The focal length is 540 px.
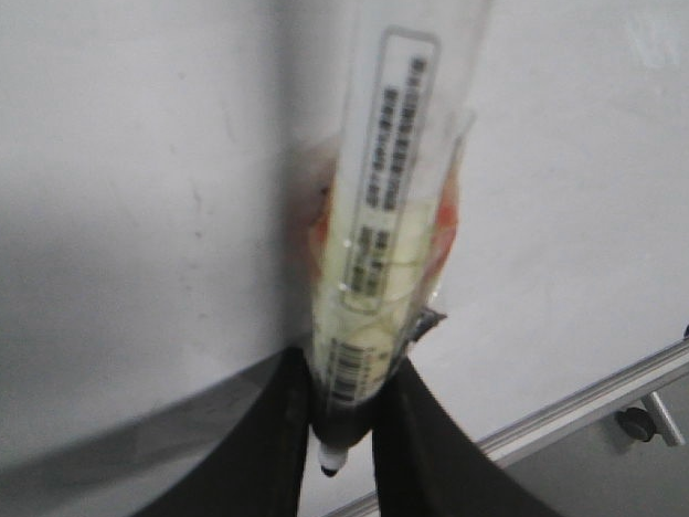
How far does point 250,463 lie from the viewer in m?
0.074

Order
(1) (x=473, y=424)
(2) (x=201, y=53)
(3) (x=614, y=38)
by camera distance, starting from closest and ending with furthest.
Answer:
(2) (x=201, y=53) < (3) (x=614, y=38) < (1) (x=473, y=424)

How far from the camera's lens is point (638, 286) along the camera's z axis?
0.175 m

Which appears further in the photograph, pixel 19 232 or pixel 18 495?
pixel 18 495

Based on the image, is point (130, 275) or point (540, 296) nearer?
point (130, 275)

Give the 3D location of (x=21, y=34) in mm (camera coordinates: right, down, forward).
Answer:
(-38, -27, 64)

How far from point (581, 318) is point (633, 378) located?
2.58 inches

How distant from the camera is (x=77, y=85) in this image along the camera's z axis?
0.070 m

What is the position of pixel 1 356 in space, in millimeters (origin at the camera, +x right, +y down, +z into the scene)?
(-55, 16, 89)

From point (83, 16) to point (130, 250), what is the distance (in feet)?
0.118

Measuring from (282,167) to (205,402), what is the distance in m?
0.057

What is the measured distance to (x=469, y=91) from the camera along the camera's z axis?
97 mm

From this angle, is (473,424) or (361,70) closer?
(361,70)

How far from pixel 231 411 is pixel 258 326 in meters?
0.025

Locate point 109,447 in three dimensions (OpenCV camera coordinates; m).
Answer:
(-0.047, 0.038, 0.113)

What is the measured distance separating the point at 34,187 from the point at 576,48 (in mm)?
97

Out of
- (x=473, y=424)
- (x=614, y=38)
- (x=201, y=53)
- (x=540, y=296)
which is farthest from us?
(x=473, y=424)

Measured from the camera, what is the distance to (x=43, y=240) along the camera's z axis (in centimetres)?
8.1

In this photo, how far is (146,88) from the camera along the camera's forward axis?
7.4 centimetres

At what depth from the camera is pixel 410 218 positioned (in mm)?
87

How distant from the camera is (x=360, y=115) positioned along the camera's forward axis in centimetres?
8.2

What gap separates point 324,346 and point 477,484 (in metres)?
0.039

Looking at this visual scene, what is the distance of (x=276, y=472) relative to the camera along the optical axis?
0.237ft
